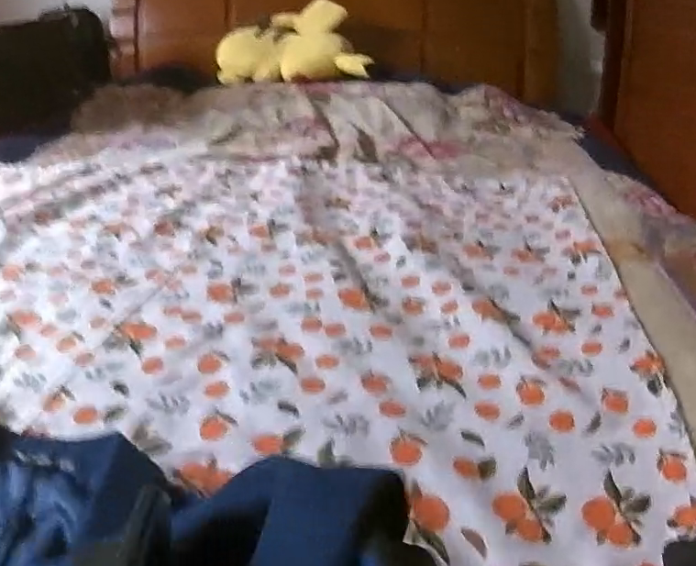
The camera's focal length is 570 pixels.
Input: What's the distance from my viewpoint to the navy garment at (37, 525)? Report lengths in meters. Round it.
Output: 0.3 m
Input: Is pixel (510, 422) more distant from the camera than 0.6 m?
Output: nope
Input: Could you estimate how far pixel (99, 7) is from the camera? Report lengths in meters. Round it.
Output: 1.8 m
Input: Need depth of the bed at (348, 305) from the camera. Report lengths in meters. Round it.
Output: 0.6 m
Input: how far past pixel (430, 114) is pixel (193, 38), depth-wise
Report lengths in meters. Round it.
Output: 0.3 m
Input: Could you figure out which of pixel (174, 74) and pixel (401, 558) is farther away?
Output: pixel (174, 74)
